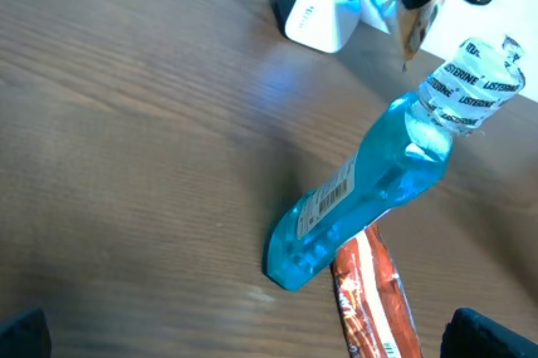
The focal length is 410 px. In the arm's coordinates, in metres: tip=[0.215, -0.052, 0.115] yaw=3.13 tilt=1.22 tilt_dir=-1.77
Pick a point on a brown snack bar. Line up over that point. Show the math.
Brown snack bar: at (380, 332)
Going straight down, the gripper lands: below the image
Gap right in the image ≈ 0.156 m
Gap up in the image ≈ 0.068 m
Image right, in the arm's axes = (cos(yaw), sin(yaw)) = (cos(3.13), sin(3.13)) = (-1.000, 0.012)
Image up, in the arm's axes = (-sin(yaw), cos(yaw)) = (-0.012, -1.000)
Move = gap right × image right + gap up × image up = 0.156 × (-1.000, 0.012) + 0.068 × (-0.012, -1.000) = (-0.157, -0.066) m
Goal = tip + move = (0.215, -0.052) + (-0.157, -0.066) = (0.058, -0.118) m
Length of the move = √((-0.157)² + (-0.066)²) = 0.170 m
Lined up before the move (within 0.02 m)? 0.170 ≥ 0.02, so no
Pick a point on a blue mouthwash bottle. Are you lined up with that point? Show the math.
Blue mouthwash bottle: at (367, 187)
Going straight down, the gripper lands: below the image
Gap right in the image ≈ 0.086 m
Gap up in the image ≈ 0.102 m
Image right, in the arm's axes = (cos(yaw), sin(yaw)) = (cos(3.13), sin(3.13)) = (-1.000, 0.012)
Image up, in the arm's axes = (-sin(yaw), cos(yaw)) = (-0.012, -1.000)
Move = gap right × image right + gap up × image up = 0.086 × (-1.000, 0.012) + 0.102 × (-0.012, -1.000) = (-0.087, -0.101) m
Goal = tip + move = (0.215, -0.052) + (-0.087, -0.101) = (0.128, -0.153) m
Length of the move = √((-0.087)² + (-0.101)²) = 0.133 m
Lined up (within 0.02 m)? 0.133 ≥ 0.02, so no
